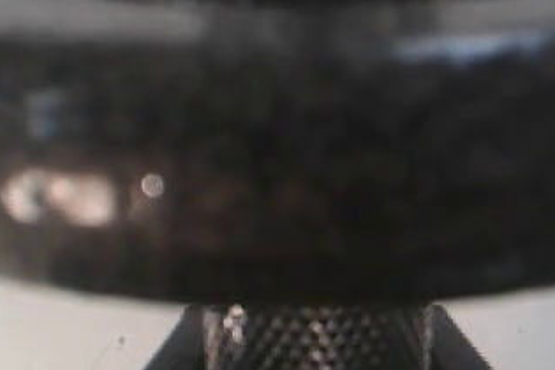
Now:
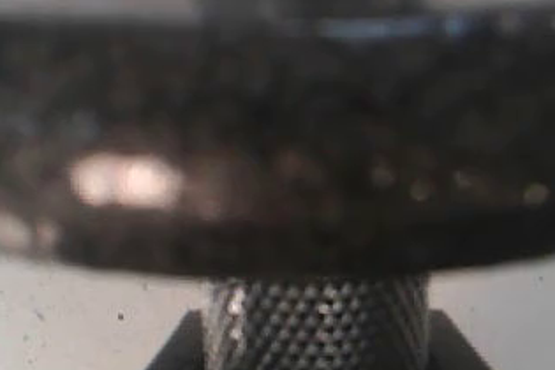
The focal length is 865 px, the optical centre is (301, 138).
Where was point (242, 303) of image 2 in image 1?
moved
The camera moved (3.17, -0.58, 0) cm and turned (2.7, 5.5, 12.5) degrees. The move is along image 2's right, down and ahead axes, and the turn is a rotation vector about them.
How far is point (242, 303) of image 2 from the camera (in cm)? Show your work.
Same point in image 1: it moved, so can't triangulate
Depth: about 8.3 cm
